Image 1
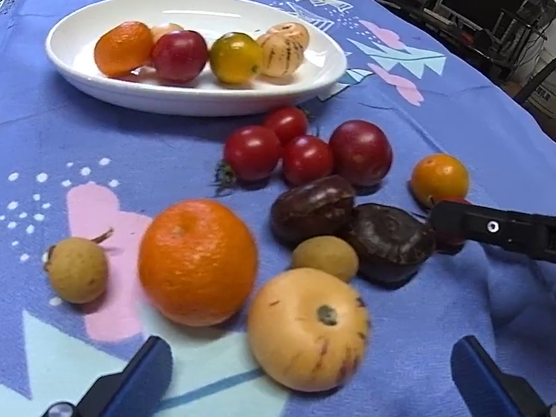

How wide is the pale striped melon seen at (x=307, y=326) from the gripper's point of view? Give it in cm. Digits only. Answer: 4.1
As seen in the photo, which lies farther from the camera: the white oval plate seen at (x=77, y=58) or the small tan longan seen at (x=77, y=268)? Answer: white oval plate
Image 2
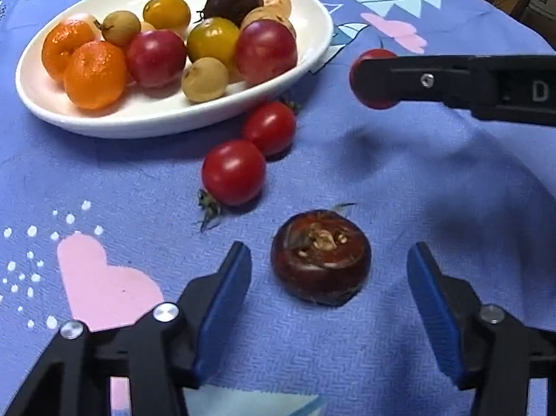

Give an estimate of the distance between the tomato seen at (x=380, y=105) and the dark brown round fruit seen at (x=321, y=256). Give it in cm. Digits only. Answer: 6.7
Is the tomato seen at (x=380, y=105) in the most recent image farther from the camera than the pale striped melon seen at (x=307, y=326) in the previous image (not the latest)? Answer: yes
